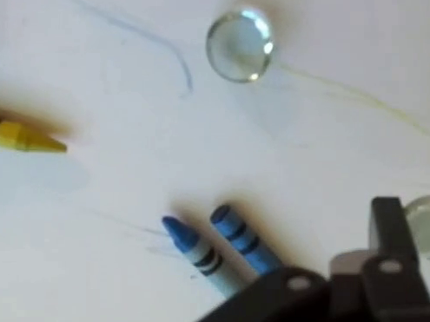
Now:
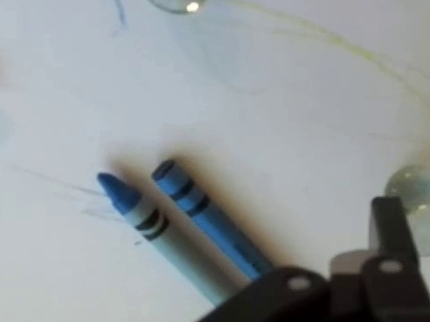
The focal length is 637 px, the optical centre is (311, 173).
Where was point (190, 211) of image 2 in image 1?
[243, 250]
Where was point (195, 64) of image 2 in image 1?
[251, 123]
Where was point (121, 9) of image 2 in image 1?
[189, 78]
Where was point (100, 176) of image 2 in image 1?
[164, 219]
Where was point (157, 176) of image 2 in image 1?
[215, 220]
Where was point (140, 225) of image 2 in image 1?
[198, 262]
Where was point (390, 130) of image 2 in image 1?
[421, 179]
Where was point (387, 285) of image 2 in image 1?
on the gripper
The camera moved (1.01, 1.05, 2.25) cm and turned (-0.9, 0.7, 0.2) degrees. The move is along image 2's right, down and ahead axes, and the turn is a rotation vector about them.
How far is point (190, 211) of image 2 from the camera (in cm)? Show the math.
Match in image 1: (243, 250)
Lens distortion: small
With the camera's turn undone = (243, 250) rotated by (0.9, -0.7, -0.2) degrees = (235, 240)
Shift in x = 235 - 190 = 45 px
Pixels from centre = 235 - 311 = -76 px
Depth = (focal length * move right - pixels from centre * move ahead) / shift = (637 * 1.01 - (-76) * 2.25) / 45 = (643.37 - (-171)) / 45 = 814.37 / 45 = 18.1 cm
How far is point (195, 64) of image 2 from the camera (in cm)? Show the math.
Match in image 1: (251, 123)
Lens distortion: small
With the camera's turn undone = (251, 123) rotated by (0.9, -0.7, -0.2) degrees = (243, 113)
Shift in y = 113 - 64 = 49 px
Pixels from centre = 113 - 173 = -60 px
Depth = (focal length * move down - pixels from centre * move ahead) / shift = (637 * 1.05 - (-60) * 2.25) / 49 = (668.85 - (-135)) / 49 = 803.85 / 49 = 16.4 cm
